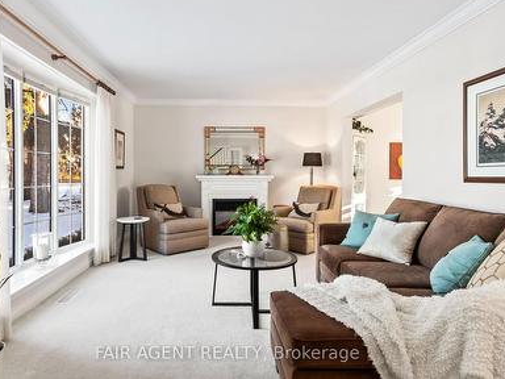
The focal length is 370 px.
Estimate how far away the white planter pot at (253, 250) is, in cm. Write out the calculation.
Edge pixels: (241, 249), (265, 249)
Real span ≈ 20.3 cm
Span in the image = 265 − 241 = 24 px
Depth = focal length × real span ÷ span in the image = 370 × 20.3 ÷ 24 = 313.0 cm
